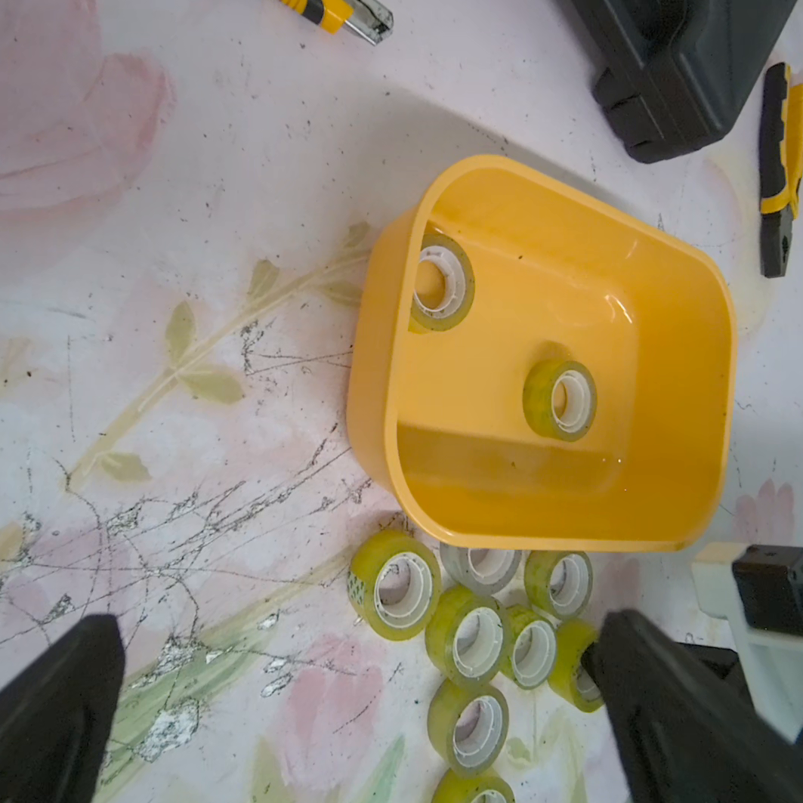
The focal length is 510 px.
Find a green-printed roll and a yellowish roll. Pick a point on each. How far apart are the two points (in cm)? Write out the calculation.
Green-printed roll: pixel (559, 392), depth ≈ 32.7 cm
Yellowish roll: pixel (393, 565), depth ≈ 27.4 cm
Gap across the image ≈ 13.8 cm
Depth gap = 32.7 - 27.4 = 5.3 cm
Straight-line distance = sqrt(gap across the image^2 + depth gap^2) = sqrt(13.8^2 + 5.3^2) = 14.8 cm
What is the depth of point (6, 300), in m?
0.20
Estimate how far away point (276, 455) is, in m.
0.25
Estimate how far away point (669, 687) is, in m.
0.08
